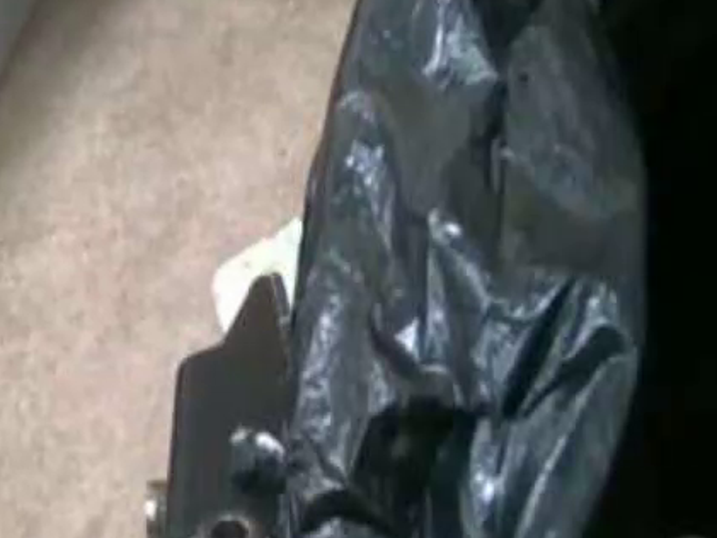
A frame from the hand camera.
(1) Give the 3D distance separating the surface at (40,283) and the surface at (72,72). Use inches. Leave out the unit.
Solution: 9.5
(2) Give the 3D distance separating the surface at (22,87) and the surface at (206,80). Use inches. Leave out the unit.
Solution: 7.6
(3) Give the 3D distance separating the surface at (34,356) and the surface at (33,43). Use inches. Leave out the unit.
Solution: 14.8
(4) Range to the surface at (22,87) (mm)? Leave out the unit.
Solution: 793
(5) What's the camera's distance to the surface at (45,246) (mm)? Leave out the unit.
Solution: 644
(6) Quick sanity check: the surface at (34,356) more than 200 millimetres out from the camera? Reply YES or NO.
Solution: YES
